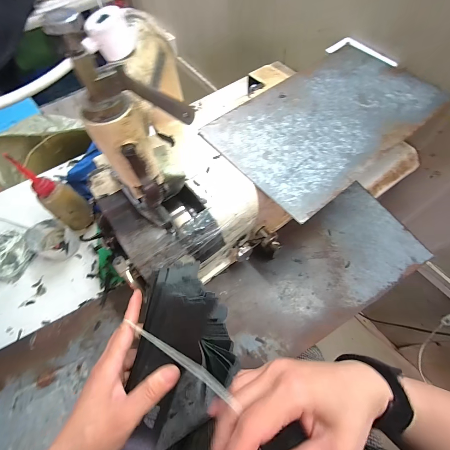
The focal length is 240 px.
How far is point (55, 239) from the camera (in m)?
0.438
